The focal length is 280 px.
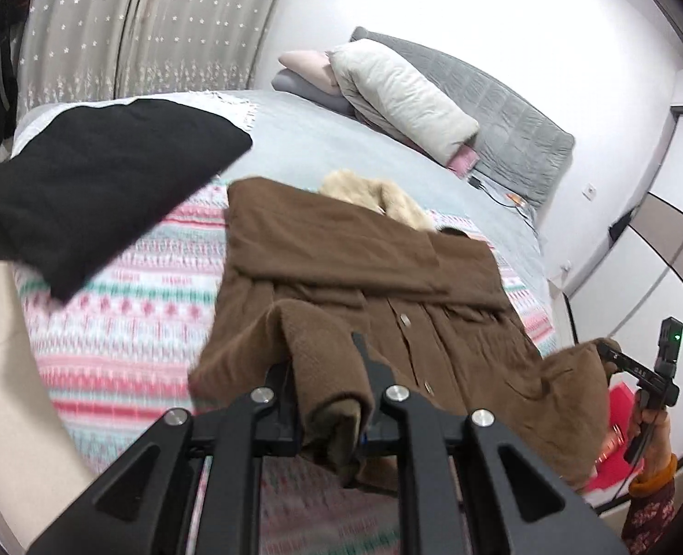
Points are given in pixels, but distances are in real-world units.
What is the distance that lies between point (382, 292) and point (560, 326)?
6.156 ft

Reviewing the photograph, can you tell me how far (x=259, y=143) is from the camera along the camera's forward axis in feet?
2.335

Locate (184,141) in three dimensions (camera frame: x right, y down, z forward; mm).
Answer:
(-302, -264, 441)

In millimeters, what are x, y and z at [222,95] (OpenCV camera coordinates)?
(-539, -834, 1015)

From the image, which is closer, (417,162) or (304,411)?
(304,411)

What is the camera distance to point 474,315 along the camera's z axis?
0.421 m

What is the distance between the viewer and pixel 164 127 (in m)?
0.417

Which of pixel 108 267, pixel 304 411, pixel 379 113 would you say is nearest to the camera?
pixel 304 411

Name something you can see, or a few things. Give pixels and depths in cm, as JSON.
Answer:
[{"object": "bed", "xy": [339, 137], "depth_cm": 100.1}]

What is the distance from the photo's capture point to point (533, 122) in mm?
1271

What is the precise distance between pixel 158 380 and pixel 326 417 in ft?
0.713

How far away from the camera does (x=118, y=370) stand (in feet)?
0.616

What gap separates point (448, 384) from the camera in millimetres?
308

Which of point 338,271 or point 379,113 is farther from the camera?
point 379,113

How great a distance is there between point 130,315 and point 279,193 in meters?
0.280

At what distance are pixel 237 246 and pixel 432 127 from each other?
128.5cm

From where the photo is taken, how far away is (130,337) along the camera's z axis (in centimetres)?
21.8

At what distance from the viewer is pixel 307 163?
0.713 meters
